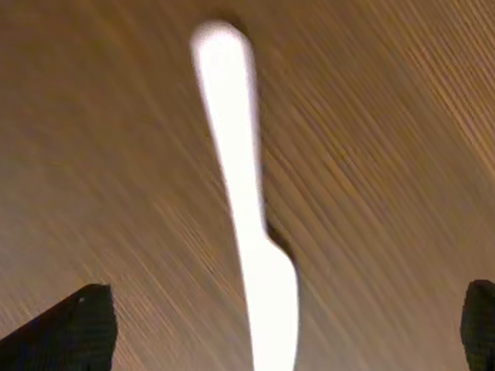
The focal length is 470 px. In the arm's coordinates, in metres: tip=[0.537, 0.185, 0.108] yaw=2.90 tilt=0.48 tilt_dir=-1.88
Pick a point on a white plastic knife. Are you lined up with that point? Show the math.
White plastic knife: at (223, 52)
Spot straight below the gripper: (280, 222)
Offset right in the image ≈ -0.027 m
Offset up in the image ≈ 0.077 m
Image right, in the arm's axes = (cos(yaw), sin(yaw)) = (cos(2.90), sin(2.90)) = (-0.971, 0.239)
Image up, in the arm's axes = (-sin(yaw), cos(yaw)) = (-0.239, -0.971)
Move = offset right · image right + offset up · image up = -0.027 · (-0.971, 0.239) + 0.077 · (-0.239, -0.971) = (0.008, -0.081) m
New position = tip + move = (0.537, 0.185) + (0.008, -0.081) = (0.545, 0.104) m
Length of the move = √(0.008² + (-0.081)²) = 0.081 m
Lined up (within 0.02 m)? 0.081 ≥ 0.02, so no
